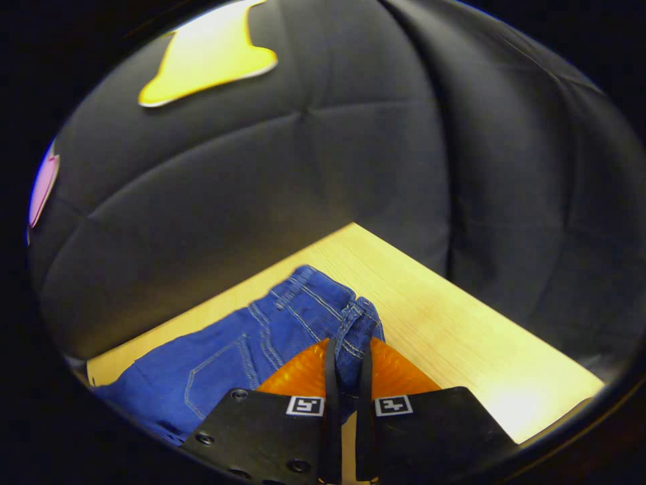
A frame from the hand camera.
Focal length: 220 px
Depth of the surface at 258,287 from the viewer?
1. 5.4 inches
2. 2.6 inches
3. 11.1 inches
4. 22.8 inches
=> 3
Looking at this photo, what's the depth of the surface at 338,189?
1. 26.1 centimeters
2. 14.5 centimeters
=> 1
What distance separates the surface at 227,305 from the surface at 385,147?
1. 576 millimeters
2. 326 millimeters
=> 2
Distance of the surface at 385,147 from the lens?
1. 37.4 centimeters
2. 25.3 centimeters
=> 2
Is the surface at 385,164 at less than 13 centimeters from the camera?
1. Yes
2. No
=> 2
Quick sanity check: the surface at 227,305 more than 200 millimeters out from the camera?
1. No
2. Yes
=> 2
